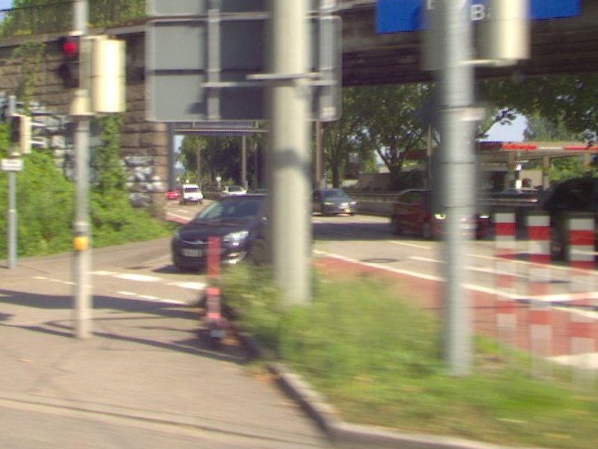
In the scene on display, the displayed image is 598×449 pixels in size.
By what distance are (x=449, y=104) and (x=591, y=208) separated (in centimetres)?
117

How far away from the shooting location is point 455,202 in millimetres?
5885

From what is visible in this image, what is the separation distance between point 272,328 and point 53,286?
22.6 ft

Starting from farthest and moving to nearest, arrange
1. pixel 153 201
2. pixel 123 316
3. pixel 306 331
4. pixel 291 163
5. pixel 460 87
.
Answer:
1. pixel 153 201
2. pixel 123 316
3. pixel 291 163
4. pixel 306 331
5. pixel 460 87

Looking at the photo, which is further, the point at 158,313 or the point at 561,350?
the point at 158,313

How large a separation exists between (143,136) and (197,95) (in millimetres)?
16115

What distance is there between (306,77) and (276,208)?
1.41 m

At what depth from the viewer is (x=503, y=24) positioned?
229 inches

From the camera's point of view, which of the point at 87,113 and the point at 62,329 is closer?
the point at 87,113

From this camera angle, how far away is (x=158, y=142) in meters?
24.9

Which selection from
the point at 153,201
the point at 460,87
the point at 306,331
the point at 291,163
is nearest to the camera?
the point at 460,87

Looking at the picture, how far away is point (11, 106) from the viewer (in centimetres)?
2649

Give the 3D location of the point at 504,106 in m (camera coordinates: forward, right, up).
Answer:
(72.39, 17.83, 10.00)

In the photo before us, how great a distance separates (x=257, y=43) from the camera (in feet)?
30.5

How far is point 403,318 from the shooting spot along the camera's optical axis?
7958mm

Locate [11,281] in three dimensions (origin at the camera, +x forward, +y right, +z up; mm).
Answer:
(14340, -5308, -1002)

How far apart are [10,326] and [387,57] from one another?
709 inches

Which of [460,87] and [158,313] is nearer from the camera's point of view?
[460,87]

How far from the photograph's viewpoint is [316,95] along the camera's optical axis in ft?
30.7

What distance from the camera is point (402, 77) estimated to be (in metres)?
30.8

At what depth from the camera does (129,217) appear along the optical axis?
2143 cm

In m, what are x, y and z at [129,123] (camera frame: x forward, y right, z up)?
(25.34, -5.51, 3.12)

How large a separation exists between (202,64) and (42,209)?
36.8 feet
